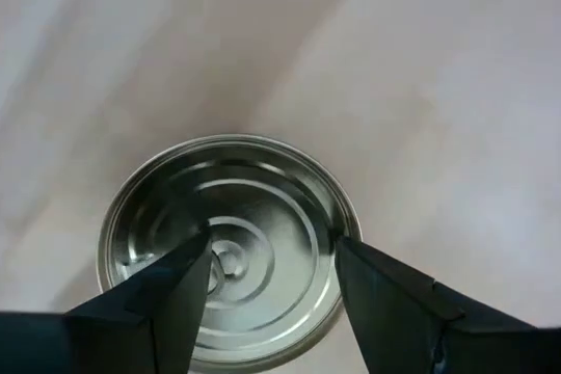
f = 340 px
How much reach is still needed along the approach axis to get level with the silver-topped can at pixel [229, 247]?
9 mm or so.
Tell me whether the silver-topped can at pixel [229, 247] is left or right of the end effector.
I'm going with left.
